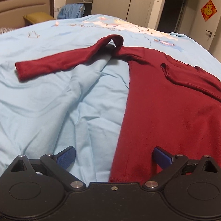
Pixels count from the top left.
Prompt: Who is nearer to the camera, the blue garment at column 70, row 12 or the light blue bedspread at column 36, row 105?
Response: That's the light blue bedspread.

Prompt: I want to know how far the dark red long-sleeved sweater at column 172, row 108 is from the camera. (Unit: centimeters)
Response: 22.9 cm, roughly.

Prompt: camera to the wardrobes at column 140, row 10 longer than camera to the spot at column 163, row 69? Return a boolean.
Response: true

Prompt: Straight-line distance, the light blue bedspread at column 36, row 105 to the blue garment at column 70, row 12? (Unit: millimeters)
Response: 2811 mm

